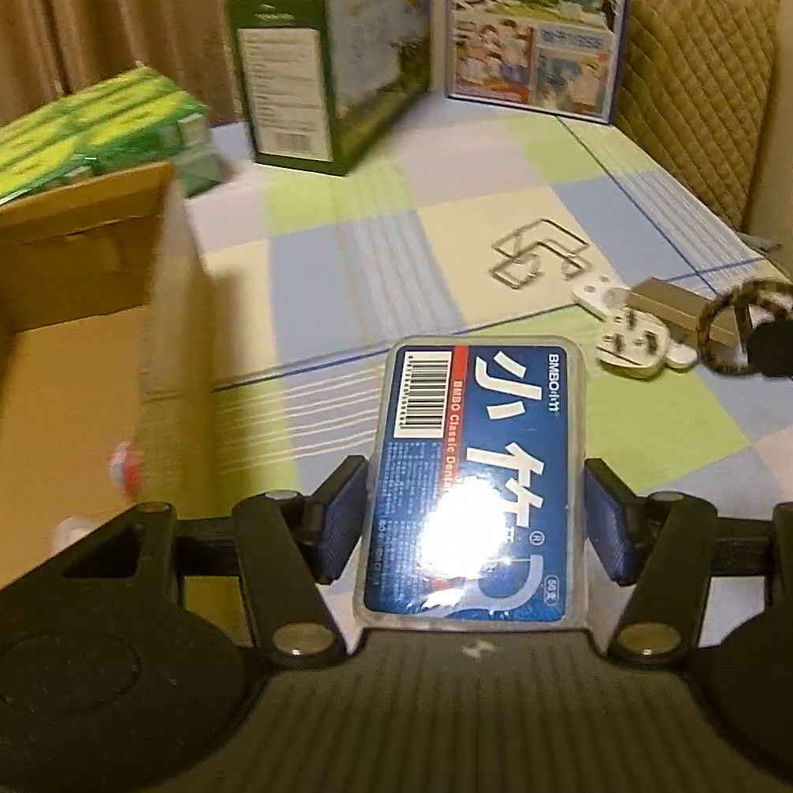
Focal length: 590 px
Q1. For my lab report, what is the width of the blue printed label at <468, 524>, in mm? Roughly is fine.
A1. Just about 47 millimeters.

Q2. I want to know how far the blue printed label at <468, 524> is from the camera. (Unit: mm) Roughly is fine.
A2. 134 millimeters, roughly.

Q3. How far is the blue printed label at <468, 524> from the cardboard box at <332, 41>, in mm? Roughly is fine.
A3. Straight line: 510 millimeters.

